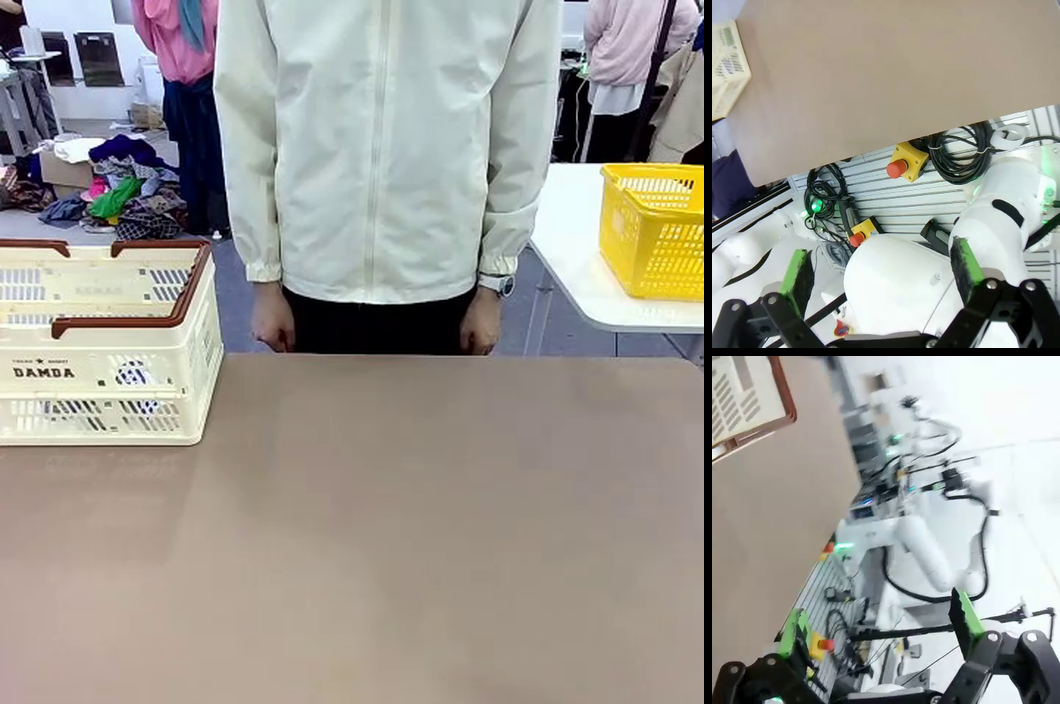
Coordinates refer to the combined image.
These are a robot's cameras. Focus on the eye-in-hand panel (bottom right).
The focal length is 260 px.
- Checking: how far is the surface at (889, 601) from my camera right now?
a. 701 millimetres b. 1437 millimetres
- b.
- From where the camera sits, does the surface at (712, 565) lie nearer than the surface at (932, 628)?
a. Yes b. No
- a.
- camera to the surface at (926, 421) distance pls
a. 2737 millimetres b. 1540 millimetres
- a.
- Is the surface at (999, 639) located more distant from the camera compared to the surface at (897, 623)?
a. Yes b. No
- b.
